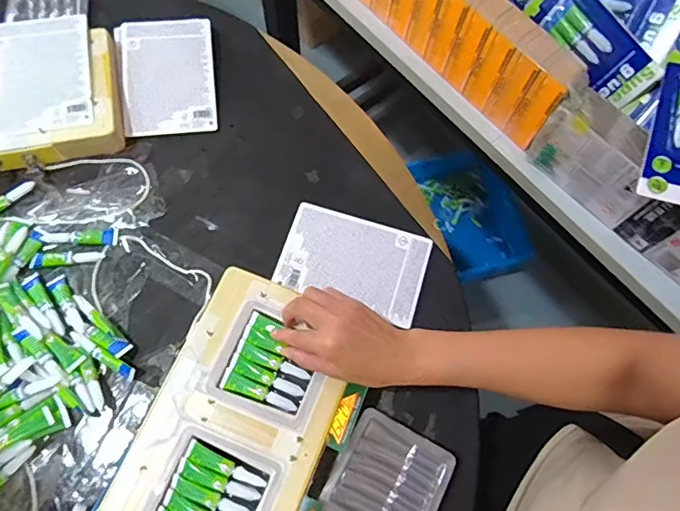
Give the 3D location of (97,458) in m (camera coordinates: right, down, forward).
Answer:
(-0.244, 0.205, 0.503)

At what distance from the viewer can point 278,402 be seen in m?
0.493

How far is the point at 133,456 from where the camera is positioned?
1.532 ft

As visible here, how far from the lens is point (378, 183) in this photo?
2.067ft

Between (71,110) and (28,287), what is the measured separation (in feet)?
0.707

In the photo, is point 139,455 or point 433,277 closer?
point 139,455

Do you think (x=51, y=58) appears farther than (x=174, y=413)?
Yes

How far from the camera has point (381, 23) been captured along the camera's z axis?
2.313 feet

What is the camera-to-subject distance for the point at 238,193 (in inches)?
24.21

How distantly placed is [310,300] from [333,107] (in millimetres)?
308

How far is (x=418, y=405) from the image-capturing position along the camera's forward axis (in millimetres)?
534

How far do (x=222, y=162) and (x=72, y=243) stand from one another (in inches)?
7.73

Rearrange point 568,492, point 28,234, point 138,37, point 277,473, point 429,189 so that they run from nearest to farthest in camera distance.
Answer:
point 568,492 → point 277,473 → point 28,234 → point 138,37 → point 429,189

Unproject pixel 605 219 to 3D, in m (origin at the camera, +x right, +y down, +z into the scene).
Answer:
(0.328, -0.045, 0.590)

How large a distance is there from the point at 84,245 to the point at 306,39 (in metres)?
1.256

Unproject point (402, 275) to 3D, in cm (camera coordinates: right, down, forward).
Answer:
(7.5, 2.3, 57.7)

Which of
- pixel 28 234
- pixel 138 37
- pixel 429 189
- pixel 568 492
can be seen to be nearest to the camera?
pixel 568 492

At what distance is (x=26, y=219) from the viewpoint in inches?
22.64

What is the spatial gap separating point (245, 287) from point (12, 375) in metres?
0.244

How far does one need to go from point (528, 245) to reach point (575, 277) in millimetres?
152

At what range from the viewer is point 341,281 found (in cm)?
57.8

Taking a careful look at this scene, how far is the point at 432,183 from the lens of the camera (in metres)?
1.489

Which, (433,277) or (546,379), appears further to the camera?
(433,277)
